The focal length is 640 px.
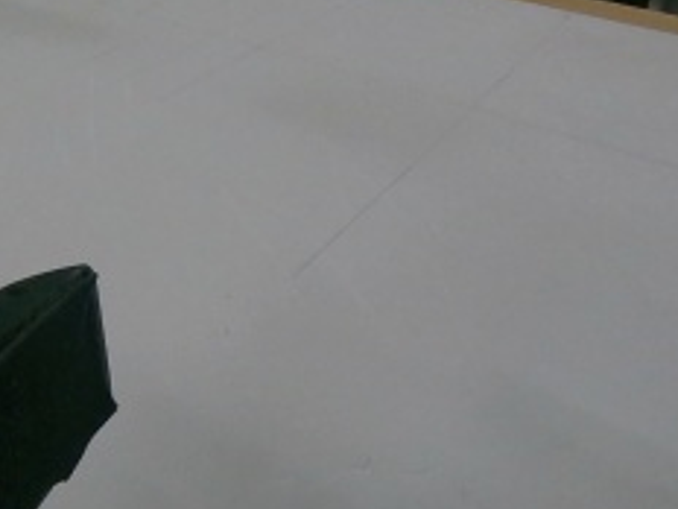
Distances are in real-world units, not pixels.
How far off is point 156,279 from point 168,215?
0.033 meters

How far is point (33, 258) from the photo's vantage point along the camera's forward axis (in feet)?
0.668

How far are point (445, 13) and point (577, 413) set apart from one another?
0.927 feet

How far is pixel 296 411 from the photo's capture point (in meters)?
0.159

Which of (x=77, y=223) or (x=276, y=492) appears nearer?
(x=276, y=492)

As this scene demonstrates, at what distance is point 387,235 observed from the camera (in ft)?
0.698

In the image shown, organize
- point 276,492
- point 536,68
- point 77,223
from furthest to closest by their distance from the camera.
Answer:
point 536,68 > point 77,223 > point 276,492

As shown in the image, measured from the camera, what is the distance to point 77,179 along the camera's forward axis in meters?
0.237

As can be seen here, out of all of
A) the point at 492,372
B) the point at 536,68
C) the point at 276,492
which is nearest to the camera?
the point at 276,492

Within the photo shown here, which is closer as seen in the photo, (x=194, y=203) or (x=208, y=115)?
(x=194, y=203)

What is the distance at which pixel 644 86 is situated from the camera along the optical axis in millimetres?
302

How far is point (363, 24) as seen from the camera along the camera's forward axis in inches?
14.06

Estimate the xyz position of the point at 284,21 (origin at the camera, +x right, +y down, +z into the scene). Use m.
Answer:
(-0.030, -0.130, 0.361)

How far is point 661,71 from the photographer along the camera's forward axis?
0.313 metres

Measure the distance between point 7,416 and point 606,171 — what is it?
0.230m

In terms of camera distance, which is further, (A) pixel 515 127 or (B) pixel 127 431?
(A) pixel 515 127

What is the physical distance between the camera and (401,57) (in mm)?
325

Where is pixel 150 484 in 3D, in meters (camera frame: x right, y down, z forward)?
(-0.042, 0.052, 0.144)

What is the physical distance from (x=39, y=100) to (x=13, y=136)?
0.031 m

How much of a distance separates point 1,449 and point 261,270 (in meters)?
0.135

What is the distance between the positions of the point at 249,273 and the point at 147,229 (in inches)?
1.67

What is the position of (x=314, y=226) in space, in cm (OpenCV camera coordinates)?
(-0.8, -0.9, 21.6)

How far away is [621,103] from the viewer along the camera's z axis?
0.288 meters
